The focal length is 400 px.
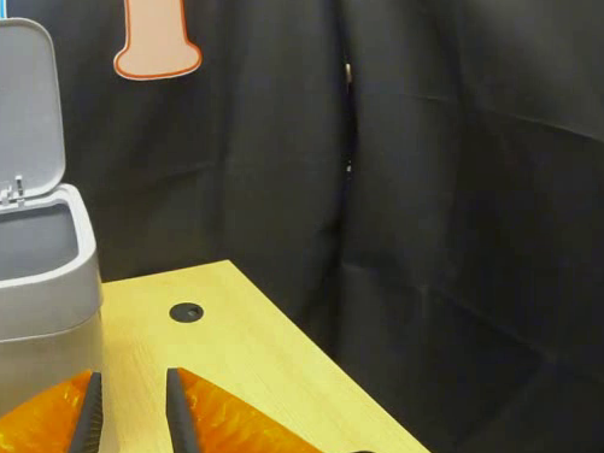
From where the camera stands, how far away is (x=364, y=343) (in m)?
0.777

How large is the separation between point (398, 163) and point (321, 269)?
314 mm

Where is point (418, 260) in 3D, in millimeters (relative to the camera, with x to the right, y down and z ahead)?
(216, 67, 670)

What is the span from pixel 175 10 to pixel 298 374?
63.5 centimetres

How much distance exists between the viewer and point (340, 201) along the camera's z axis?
0.759 meters

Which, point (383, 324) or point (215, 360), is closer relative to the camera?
point (215, 360)

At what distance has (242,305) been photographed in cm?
62.3

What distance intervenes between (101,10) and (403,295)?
74.0 centimetres

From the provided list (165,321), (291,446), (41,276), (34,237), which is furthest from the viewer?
(165,321)

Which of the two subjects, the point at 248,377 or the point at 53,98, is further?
the point at 248,377

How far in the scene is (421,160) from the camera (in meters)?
0.619

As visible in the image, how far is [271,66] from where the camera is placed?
0.639 m

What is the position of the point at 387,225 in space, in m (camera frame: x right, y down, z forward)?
(0.158, 0.000, 0.688)

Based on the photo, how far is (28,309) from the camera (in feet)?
0.561

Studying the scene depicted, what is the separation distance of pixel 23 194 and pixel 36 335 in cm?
19.3

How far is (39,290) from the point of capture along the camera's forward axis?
0.172 metres

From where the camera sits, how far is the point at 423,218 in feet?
2.113

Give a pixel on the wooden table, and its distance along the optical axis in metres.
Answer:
[274,369], 0.486 metres
